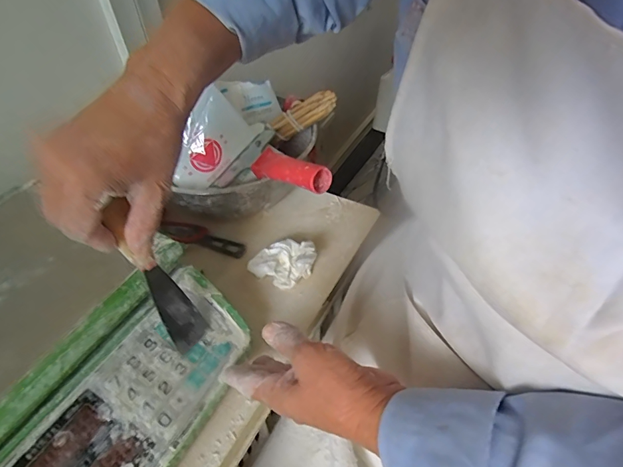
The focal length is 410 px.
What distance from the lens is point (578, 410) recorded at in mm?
205

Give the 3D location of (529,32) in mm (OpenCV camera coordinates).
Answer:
(80, -74, 150)

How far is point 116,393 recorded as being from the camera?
32.9 centimetres

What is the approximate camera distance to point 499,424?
0.711 ft

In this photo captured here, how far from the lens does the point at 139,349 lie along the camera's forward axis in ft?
1.147

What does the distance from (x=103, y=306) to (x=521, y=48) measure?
0.341 meters

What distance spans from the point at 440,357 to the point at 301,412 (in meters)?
0.110

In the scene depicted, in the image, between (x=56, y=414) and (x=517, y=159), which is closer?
(x=517, y=159)

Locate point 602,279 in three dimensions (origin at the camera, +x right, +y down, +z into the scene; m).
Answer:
(0.112, 0.018, 0.157)

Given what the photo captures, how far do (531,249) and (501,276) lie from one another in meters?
0.017

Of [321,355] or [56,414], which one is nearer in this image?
[321,355]

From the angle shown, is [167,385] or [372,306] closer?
[167,385]

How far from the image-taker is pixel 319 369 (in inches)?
10.66

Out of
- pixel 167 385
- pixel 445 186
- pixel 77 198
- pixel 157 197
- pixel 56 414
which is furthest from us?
pixel 167 385

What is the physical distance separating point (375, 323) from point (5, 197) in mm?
408

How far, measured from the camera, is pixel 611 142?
0.140m

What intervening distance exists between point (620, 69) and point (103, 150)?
0.247 metres

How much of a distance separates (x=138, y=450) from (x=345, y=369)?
0.185m

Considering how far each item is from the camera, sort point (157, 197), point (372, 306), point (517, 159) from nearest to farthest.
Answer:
point (517, 159) → point (157, 197) → point (372, 306)

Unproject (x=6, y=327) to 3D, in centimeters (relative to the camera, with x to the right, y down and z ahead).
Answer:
(-24.2, 7.5, 32.3)

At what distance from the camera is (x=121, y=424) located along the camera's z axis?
1.054 ft

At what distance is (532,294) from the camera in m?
0.173

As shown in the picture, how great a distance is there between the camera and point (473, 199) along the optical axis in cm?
18.5
